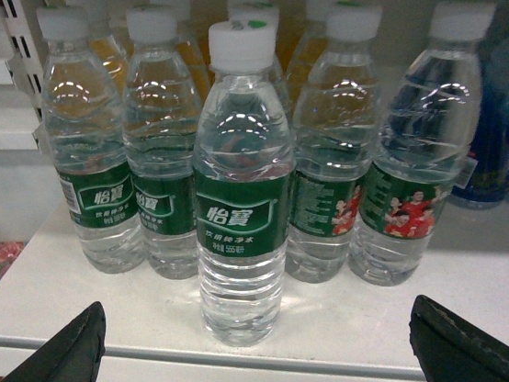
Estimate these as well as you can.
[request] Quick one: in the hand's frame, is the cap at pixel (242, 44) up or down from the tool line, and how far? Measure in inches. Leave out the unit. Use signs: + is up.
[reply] 2.3
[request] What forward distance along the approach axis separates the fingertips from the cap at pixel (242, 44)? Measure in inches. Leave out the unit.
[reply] 4.4
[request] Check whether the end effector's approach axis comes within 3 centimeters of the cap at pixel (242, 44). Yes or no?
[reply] no
